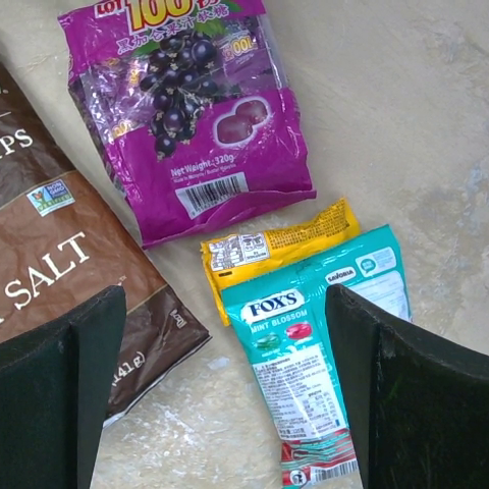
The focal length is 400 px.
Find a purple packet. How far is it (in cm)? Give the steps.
Pixel: (202, 145)
Opposite edges: (93, 137), (283, 74)
Apparent size = sqrt((283 - 93)^2 + (137 - 74)^2) = 200 px
Physical size ≈ 12.8 cm
Depth = focal length * physical size / apparent size = 400 * 12.8 / 200 = 25.6 cm
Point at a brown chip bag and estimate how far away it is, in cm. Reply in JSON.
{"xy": [7, 238], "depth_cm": 24.9}
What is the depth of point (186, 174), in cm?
26.1
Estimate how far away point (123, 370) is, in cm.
24.8
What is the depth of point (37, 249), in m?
0.250
